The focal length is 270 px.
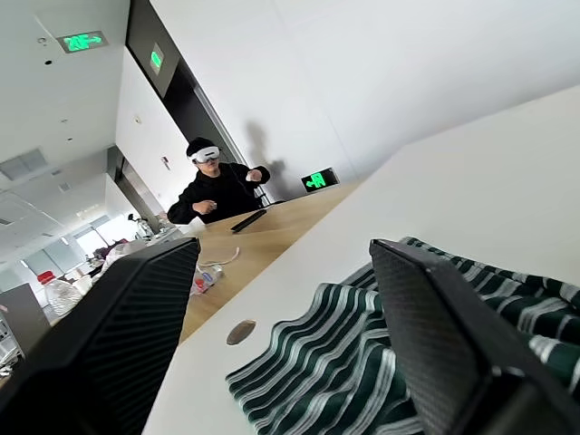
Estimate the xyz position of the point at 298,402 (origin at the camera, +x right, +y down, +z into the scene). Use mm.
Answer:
(5, 137, 221)

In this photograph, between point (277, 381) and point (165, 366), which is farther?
point (277, 381)

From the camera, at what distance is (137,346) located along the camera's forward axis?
63 mm

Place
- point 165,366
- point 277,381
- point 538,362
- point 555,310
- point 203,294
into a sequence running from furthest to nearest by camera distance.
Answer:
1. point 203,294
2. point 277,381
3. point 555,310
4. point 165,366
5. point 538,362

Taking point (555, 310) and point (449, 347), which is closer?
point (449, 347)

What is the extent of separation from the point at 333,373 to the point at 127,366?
0.659 feet

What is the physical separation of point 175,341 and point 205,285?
544 millimetres

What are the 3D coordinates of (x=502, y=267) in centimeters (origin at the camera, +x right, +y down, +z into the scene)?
(18.1, 3.1, 23.7)

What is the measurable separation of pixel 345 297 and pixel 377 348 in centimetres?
8.2

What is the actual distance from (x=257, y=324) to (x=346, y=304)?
131 mm

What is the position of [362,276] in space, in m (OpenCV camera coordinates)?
(0.083, 0.053, 0.326)

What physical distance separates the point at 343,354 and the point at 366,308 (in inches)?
2.12

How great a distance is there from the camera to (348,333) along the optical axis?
0.26 m

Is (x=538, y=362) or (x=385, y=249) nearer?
(x=538, y=362)

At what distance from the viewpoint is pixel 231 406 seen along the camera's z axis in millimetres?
258

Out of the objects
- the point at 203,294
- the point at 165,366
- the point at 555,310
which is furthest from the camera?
the point at 203,294

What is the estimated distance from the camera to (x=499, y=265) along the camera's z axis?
0.24 meters

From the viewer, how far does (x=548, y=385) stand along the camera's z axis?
0.136 feet

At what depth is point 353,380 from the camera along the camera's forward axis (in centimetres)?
21.0

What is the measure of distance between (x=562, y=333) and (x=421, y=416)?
0.541 ft

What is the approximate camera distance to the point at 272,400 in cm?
23.7

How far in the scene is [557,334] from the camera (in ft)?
0.54

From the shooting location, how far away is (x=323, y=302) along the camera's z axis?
31.3 centimetres
